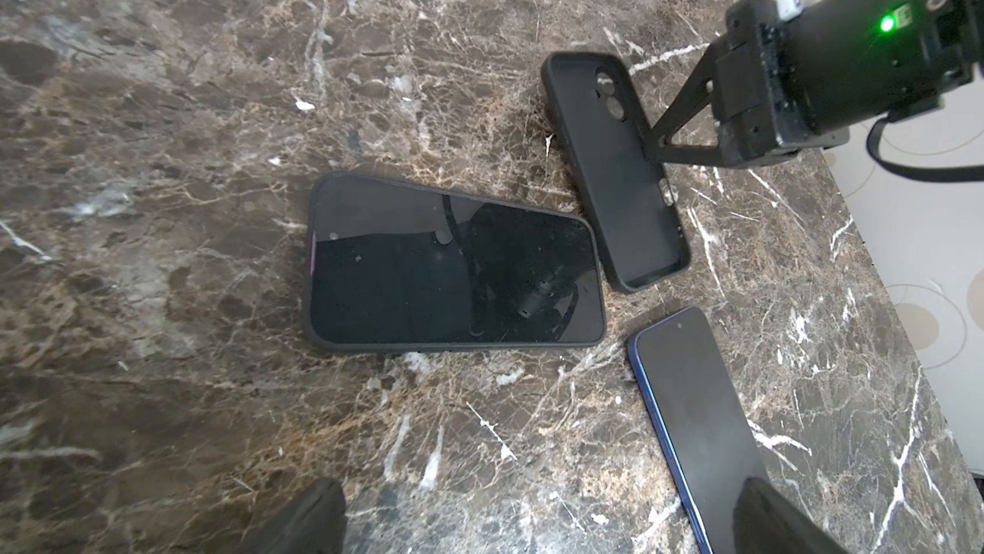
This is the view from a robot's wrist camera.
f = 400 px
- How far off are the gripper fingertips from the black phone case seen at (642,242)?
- 19.8 centimeters
